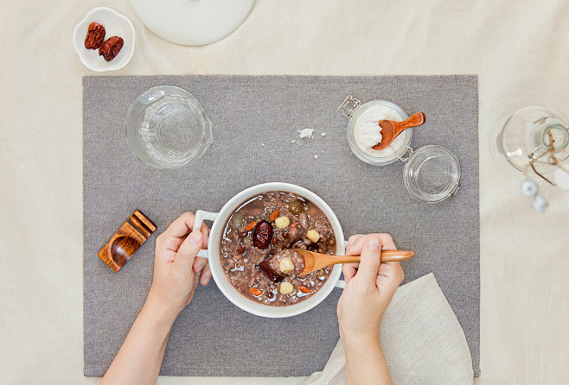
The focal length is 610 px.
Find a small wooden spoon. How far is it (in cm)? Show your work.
Location: (335, 260)
Edge pixels: (292, 250), (414, 255)
Size in pixels = sqrt((414 - 292)^2 + (255 - 250)^2) = 122 px
Actual size: about 12.4 cm
Depth = focal length * actual size / size in pixels = 610 * 12.4 / 122 = 62.0 cm
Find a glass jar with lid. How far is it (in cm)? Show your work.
Location: (419, 162)
Edge pixels: (342, 104), (456, 192)
Size in pixels = sqrt((456 - 342)^2 + (192 - 104)^2) = 144 px
Actual size: about 16.4 cm
Depth = focal length * actual size / size in pixels = 610 * 16.4 / 144 = 69.5 cm
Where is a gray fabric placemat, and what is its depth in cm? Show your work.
Location: (287, 162)
Edge pixels: (86, 245), (477, 166)
Size in pixels = sqrt((477 - 86)^2 + (245 - 166)^2) = 399 px
Actual size: about 45.5 cm
Depth = focal length * actual size / size in pixels = 610 * 45.5 / 399 = 69.6 cm
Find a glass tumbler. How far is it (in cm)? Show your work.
Location: (167, 128)
Edge pixels: (126, 120), (211, 135)
Size in pixels = sqrt((211 - 126)^2 + (135 - 120)^2) = 86 px
Actual size: about 9.7 cm
Depth = focal length * actual size / size in pixels = 610 * 9.7 / 86 = 68.8 cm
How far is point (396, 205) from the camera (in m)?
0.701
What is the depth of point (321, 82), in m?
0.696
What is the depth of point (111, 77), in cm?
69.4
